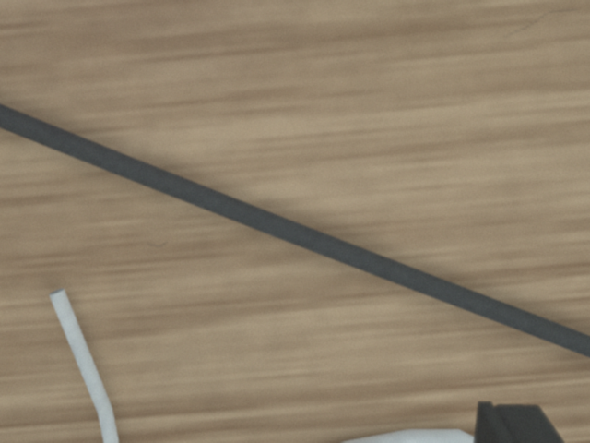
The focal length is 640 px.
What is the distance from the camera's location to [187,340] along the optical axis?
162 millimetres

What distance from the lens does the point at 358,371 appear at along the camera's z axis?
0.165m

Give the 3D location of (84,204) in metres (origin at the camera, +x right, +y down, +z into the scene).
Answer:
(-0.051, -0.004, 0.153)

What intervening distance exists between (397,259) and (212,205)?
0.047 m

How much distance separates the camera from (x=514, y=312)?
15.7cm

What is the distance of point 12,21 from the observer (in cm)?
14.3

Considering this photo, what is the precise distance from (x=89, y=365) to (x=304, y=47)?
3.68 inches

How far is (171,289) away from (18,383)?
48mm

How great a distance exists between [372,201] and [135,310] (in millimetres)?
65

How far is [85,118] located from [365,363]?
0.091 meters

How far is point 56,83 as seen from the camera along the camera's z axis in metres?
0.146

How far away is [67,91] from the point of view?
0.147 meters

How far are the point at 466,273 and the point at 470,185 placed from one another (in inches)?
0.87

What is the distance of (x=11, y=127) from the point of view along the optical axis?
14.4 centimetres

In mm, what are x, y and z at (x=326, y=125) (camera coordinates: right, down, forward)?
(7, -22, 150)

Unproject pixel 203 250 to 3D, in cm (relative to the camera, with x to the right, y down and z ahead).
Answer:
(-2.2, 0.7, 15.7)

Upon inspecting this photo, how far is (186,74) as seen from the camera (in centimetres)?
14.7

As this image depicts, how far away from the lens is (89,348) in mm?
162
